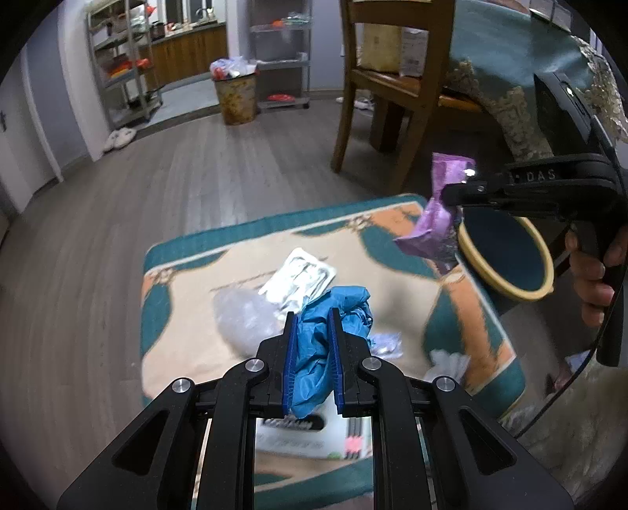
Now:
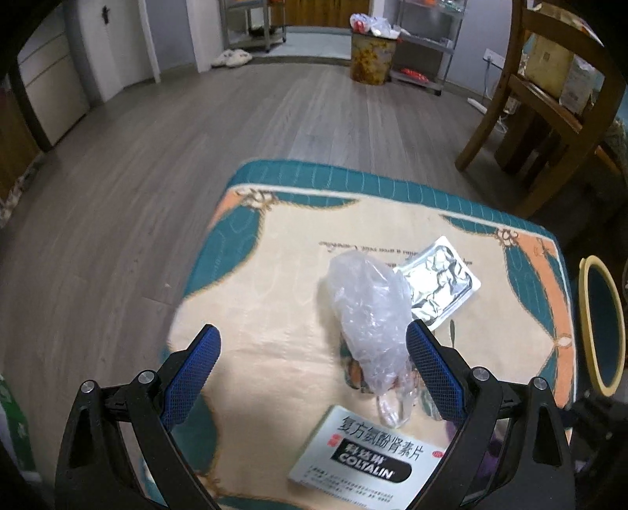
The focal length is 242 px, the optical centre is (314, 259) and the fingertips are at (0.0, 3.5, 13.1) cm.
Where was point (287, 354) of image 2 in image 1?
[212, 368]
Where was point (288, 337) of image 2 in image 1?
[209, 357]
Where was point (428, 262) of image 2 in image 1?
[285, 273]
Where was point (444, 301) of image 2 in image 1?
[304, 295]
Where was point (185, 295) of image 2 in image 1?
[142, 357]
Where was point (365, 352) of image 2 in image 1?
[246, 347]
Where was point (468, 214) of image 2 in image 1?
[317, 221]
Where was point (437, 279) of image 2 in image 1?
[294, 283]
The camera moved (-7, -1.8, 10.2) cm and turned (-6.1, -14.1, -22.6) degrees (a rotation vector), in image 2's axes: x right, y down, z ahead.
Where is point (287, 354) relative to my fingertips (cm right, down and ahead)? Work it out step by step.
In image 1: (212, 368)
Lens distortion: too large to triangulate
Depth ≈ 18.1 cm
Right of the camera ≈ -2.2 cm
Down from the camera ≈ 7.6 cm
From the fingertips = (right, down, depth) - fingertips = (-2.2, 7.6, 18.1) - (0.0, 3.5, 13.1) = (-2.2, 4.1, 5.0) cm
If I closed now, would that point be between the fingertips? no
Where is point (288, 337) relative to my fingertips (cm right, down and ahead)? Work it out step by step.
In image 1: (209, 357)
Lens distortion: too large to triangulate
Depth ≈ 18.8 cm
Right of the camera ≈ -2.2 cm
Down from the camera ≈ 6.4 cm
From the fingertips = (right, down, depth) - fingertips = (-2.2, 6.4, 18.8) - (0.0, 3.5, 13.1) = (-2.2, 2.9, 5.7) cm
If I closed now, would that point be between the fingertips? no
